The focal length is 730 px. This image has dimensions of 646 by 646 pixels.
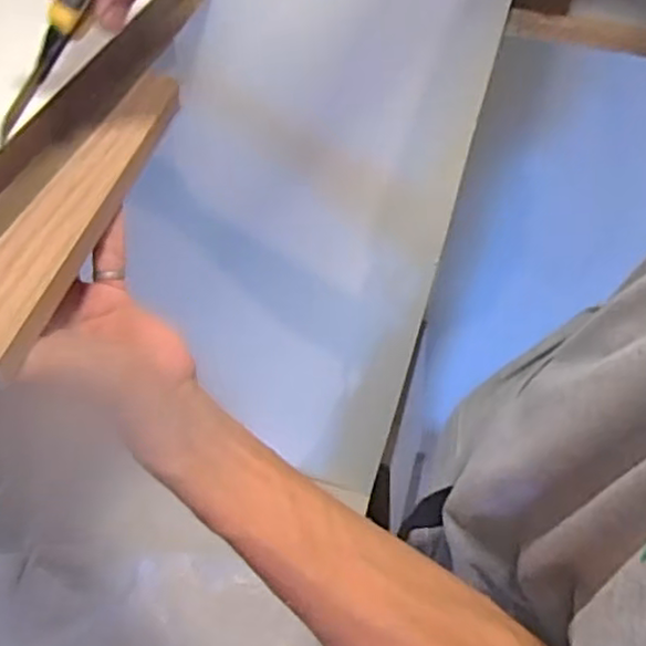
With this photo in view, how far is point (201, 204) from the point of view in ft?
2.206

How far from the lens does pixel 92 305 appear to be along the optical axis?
373 mm

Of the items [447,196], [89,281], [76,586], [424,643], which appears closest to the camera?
[424,643]

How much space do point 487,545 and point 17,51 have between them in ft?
1.728

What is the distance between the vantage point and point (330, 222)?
686mm

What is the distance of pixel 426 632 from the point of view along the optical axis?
1.096ft

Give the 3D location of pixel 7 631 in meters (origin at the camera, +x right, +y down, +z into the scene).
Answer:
(-0.334, 0.326, 0.742)

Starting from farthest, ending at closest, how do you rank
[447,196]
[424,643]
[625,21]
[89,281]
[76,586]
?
[76,586] → [447,196] → [625,21] → [89,281] → [424,643]

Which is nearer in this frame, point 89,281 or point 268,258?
point 89,281

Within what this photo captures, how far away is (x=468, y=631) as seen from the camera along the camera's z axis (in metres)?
0.343

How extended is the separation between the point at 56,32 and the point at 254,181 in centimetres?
35.5

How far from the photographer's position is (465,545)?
0.418 m

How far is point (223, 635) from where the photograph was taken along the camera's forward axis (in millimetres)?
775

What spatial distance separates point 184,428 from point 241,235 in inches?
14.84

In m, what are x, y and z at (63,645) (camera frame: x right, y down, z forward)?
(-0.277, 0.343, 0.752)

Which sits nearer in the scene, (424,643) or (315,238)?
(424,643)

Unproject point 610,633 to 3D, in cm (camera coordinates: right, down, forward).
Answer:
(9.5, 10.4, 25.1)

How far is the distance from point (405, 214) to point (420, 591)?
361mm

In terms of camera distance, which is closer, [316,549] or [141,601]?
[316,549]

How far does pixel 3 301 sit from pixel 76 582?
58.9 cm

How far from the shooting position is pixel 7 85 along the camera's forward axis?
2.002 ft

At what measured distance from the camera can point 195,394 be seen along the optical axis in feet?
1.156

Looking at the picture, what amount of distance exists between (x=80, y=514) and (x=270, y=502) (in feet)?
2.059
